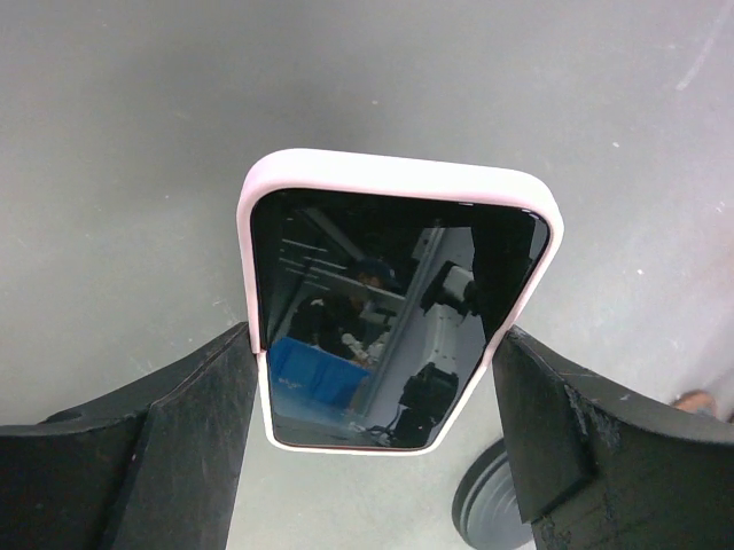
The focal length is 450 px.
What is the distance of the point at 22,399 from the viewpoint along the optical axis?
19.3 centimetres

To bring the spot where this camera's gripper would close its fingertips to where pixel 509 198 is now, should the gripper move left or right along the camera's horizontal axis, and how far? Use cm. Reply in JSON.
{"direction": "right", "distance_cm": 2.9}

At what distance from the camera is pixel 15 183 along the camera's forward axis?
0.546 ft

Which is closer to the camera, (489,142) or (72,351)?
(72,351)

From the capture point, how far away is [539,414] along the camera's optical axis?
0.334 ft

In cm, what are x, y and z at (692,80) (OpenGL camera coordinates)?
(20.5, 12.6, -28.5)

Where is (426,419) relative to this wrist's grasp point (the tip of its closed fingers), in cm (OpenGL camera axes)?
(1.9, -3.4, -1.5)

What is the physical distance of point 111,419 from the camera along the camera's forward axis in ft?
0.23

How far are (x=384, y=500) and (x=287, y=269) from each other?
24.7 centimetres

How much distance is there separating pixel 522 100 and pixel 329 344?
182mm

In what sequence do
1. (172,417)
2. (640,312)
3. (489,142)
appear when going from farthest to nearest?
1. (640,312)
2. (489,142)
3. (172,417)

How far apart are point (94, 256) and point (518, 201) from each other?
17.2 centimetres

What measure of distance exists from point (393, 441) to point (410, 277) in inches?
3.31

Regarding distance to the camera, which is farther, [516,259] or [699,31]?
[699,31]

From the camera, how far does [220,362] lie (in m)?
0.11

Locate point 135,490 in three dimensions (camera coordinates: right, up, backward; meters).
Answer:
(-0.038, -0.035, -0.071)

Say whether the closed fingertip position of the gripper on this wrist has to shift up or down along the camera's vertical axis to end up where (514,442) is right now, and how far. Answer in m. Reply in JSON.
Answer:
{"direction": "down", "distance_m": 0.026}

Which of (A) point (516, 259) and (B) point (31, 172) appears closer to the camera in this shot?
(A) point (516, 259)

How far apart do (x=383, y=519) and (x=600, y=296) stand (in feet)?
0.72

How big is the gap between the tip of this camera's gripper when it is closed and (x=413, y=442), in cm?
5.4

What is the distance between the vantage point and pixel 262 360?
14.0 centimetres

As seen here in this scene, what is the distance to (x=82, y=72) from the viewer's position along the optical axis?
0.16 m

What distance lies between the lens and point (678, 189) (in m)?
0.32

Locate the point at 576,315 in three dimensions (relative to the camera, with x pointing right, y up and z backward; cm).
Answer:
(14.5, -2.8, -31.7)

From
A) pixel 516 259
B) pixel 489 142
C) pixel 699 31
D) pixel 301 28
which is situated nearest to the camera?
pixel 516 259

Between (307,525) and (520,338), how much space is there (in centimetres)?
22.9

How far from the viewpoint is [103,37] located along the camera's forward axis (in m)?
0.16
